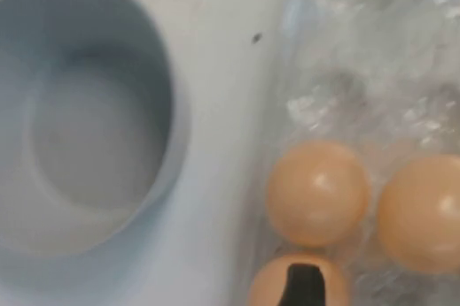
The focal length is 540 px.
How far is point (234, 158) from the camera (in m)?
0.278
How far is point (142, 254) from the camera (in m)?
0.292
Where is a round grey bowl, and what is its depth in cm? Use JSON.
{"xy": [88, 115], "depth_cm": 30.0}
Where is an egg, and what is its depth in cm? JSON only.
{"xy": [437, 210], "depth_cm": 20.4}
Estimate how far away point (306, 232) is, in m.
0.229
